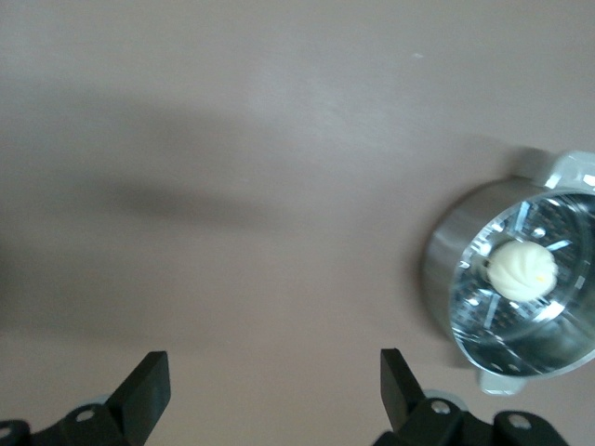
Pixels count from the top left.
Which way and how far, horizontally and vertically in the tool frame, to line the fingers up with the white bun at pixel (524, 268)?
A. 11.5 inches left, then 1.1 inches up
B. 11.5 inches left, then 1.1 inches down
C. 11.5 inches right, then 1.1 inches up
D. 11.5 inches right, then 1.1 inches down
D
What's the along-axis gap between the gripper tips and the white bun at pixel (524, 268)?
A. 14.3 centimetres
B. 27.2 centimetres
B
